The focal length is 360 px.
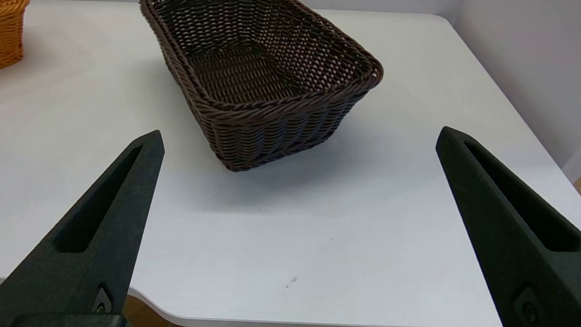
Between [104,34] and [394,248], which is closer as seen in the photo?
[394,248]

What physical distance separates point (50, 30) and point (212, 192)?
20.21 inches

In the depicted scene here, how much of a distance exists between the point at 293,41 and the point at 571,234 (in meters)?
0.444

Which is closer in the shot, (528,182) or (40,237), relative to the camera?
(40,237)

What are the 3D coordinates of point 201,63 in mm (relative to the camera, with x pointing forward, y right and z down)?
(529, -135, -152)

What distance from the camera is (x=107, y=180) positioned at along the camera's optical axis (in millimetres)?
92

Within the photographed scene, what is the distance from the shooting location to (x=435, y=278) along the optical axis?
31.7 centimetres

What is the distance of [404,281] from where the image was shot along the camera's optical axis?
1.025 ft

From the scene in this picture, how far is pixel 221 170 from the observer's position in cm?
39.1

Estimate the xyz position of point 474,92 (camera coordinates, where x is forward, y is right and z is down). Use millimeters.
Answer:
(544, 271, -105)

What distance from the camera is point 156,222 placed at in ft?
1.101

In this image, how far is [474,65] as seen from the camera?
1.985ft

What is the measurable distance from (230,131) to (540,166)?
0.361 meters

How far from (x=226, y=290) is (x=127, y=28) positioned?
1.811ft

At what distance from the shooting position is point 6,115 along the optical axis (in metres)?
0.436

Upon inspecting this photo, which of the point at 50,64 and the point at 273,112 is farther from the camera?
the point at 50,64

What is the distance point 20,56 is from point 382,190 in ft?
1.892

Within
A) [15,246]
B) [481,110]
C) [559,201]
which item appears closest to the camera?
[15,246]

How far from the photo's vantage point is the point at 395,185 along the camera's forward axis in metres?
0.394

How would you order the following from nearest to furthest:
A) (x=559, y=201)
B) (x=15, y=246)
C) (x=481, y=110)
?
(x=15, y=246) → (x=559, y=201) → (x=481, y=110)

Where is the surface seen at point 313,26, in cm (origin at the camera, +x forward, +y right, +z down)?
(44.5, 2.8, -17.0)

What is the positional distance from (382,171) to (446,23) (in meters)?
0.475

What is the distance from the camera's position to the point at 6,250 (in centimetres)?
30.1
